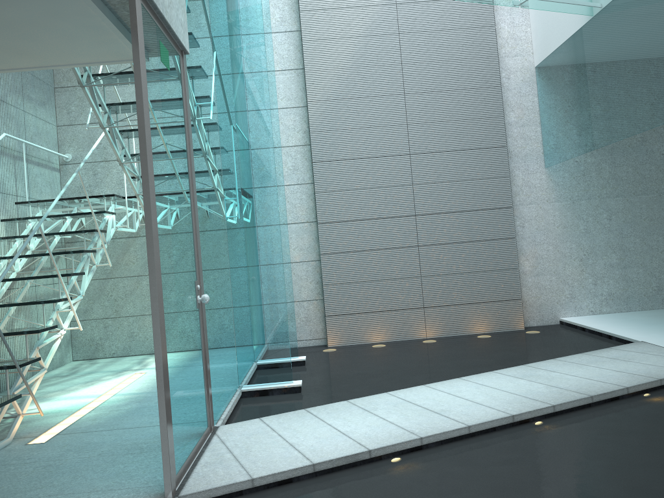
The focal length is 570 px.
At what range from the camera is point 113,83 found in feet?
12.2

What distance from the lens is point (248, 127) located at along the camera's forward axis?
4089 mm

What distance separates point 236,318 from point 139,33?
2.24 metres

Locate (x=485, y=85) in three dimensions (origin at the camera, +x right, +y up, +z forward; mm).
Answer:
(1565, 1468, 5866)

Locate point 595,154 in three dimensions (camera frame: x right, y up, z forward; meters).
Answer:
(2.78, 0.78, 6.05)

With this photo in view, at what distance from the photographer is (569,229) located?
6.01 meters

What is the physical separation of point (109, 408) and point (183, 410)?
59.7 inches

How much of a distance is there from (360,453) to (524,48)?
496 cm

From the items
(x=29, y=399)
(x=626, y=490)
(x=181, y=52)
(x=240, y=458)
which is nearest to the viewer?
(x=626, y=490)

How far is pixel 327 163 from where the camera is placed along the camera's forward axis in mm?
5814

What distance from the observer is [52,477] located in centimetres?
256

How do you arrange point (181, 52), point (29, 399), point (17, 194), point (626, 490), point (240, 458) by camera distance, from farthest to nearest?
point (17, 194), point (29, 399), point (181, 52), point (240, 458), point (626, 490)

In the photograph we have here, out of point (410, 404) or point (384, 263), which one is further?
point (384, 263)

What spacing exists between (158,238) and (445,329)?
400cm

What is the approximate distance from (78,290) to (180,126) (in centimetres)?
191

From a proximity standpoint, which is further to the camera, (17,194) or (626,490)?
(17,194)

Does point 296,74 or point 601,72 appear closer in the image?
point 601,72

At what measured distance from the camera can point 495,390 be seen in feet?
11.1

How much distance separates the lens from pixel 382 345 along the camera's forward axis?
220 inches

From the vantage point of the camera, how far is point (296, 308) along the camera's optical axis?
233 inches

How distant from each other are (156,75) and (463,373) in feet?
9.56

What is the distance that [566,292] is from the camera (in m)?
5.99

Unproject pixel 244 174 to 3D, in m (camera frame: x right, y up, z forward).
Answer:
(-0.62, 0.39, 4.08)
